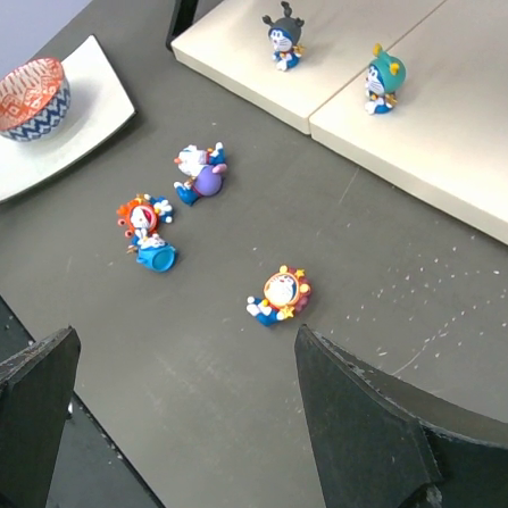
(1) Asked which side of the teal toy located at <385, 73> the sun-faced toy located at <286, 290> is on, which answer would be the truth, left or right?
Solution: left
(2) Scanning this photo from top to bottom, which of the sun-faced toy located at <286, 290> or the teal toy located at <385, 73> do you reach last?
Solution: the sun-faced toy
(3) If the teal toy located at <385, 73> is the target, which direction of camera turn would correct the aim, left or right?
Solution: right
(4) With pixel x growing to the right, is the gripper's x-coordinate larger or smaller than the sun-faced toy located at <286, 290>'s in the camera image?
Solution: smaller
